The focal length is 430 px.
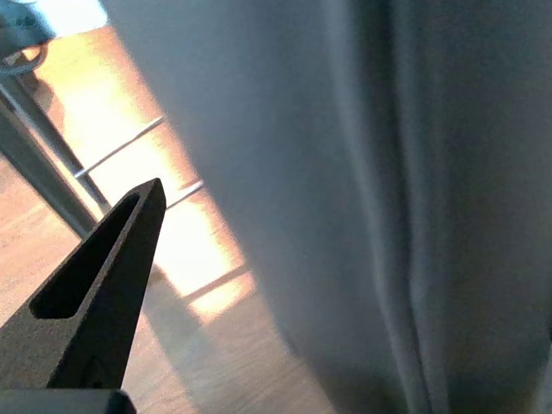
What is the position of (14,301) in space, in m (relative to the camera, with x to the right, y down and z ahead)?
(-0.590, 0.213, 1.002)

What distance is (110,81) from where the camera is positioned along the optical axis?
5.178 feet

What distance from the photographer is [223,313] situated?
81.6cm

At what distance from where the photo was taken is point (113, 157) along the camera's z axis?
1.26m

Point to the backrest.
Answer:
[405,160]

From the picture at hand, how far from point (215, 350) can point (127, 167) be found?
638mm

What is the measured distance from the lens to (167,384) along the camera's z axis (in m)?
0.76

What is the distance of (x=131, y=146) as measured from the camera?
1.27 m

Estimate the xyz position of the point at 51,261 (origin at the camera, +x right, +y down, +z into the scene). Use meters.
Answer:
(-0.534, 0.132, 1.055)

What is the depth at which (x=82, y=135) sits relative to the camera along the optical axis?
1.39 metres

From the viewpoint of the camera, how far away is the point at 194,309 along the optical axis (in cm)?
84.3

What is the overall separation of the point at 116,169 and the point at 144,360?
0.60 m

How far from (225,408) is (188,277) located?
0.29 meters

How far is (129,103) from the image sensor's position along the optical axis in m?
1.43
